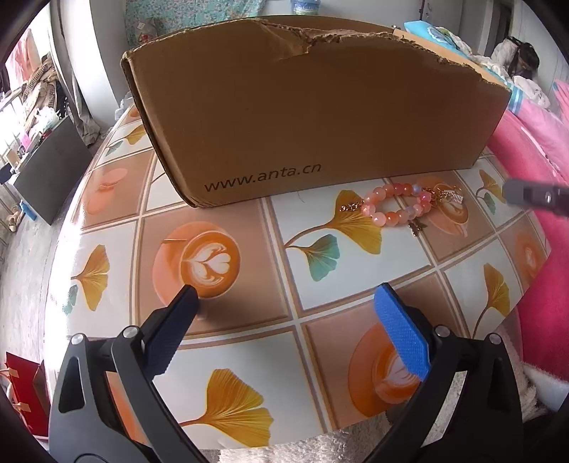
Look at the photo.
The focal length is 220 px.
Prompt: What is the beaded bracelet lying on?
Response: It is lying on the table covering with the tile pattern.

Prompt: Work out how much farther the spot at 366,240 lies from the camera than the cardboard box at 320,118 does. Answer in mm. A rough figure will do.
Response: 27 millimeters.

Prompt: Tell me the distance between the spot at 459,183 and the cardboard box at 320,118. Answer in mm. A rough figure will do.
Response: 166 millimeters.

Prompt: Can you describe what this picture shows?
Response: A gripper with two dark fingers reaches over a table with a leaf-and-coffee-cup tile pattern, where a pink beaded bracelet lies near a brown cardboard box.

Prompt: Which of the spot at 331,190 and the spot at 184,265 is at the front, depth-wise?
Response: The spot at 184,265.

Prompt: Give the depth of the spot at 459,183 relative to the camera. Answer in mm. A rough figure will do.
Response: 164 millimeters.

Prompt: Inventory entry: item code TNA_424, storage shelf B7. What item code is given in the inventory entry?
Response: The item code is TNA_424.

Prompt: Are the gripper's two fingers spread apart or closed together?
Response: The gripper's two fingers are spread apart.

